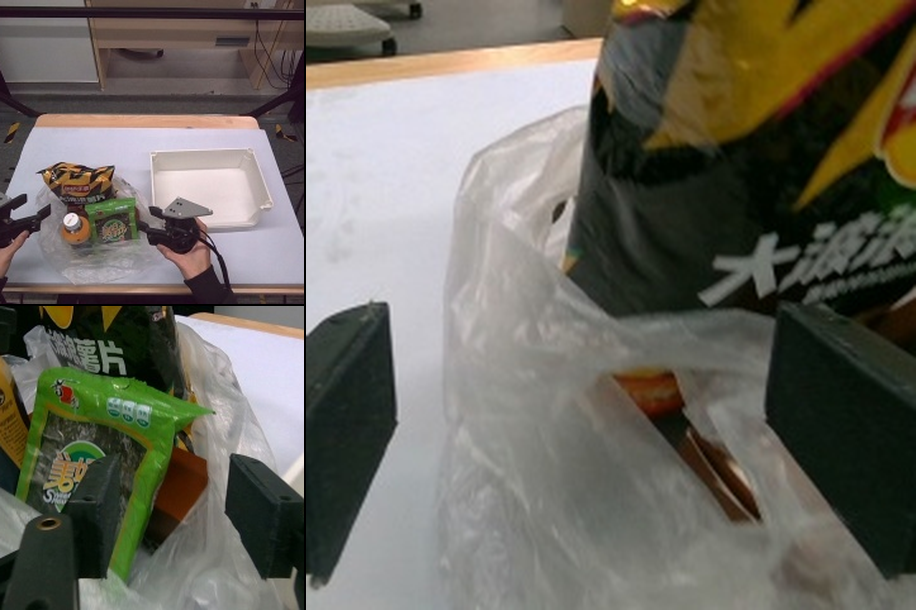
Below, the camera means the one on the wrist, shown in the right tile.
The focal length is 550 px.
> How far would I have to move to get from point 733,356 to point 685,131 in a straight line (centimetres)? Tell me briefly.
Looks like 5.8 cm.
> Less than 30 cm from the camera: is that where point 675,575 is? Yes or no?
yes
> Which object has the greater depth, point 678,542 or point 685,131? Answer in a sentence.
That would be point 678,542.
